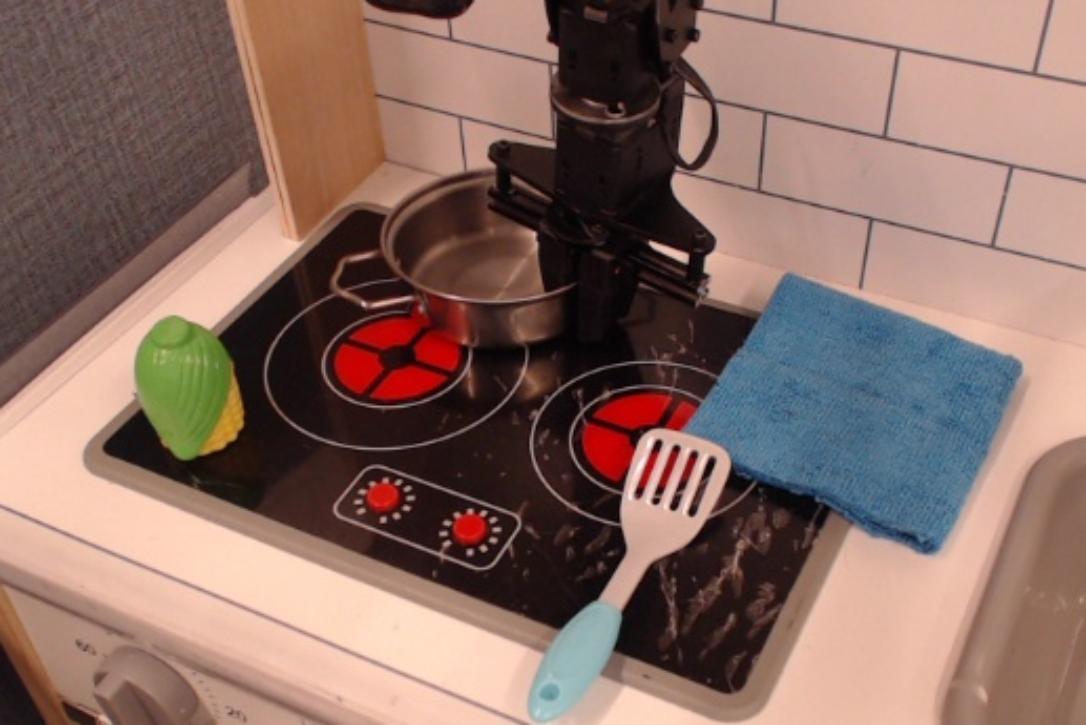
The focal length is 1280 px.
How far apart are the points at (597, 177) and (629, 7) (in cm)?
6.4
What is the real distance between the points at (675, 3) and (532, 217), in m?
0.111
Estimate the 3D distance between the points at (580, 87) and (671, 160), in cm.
6.0
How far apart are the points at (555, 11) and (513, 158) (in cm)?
7.3
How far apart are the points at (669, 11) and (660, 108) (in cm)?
4.6
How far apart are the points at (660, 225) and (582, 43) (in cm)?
7.3
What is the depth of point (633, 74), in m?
0.436
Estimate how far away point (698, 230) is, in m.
0.474
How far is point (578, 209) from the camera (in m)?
0.480
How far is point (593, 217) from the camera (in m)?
0.479
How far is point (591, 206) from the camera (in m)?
0.479
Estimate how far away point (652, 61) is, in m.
0.442
